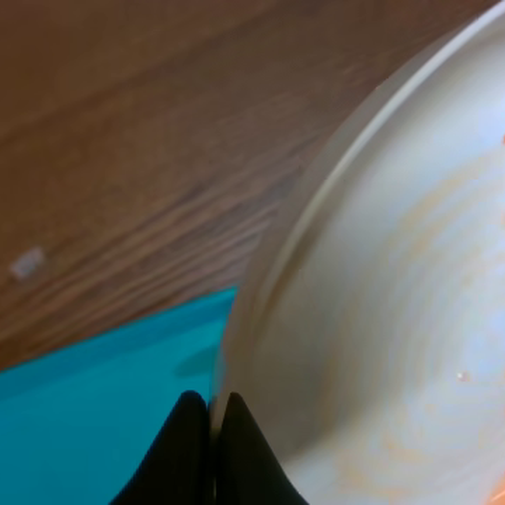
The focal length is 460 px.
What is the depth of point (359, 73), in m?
0.29
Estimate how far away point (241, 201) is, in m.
0.30
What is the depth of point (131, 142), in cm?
31.5
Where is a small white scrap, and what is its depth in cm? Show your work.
Pixel: (30, 261)
Edges: (13, 275), (42, 251)
Size in pixels = √((42 − 13)² + (275 − 251)²) = 38 px
Real size ≈ 2.7 cm
Distance = focal length × real size ÷ size in pixels = 460 × 2.7 ÷ 38 = 32.7 cm
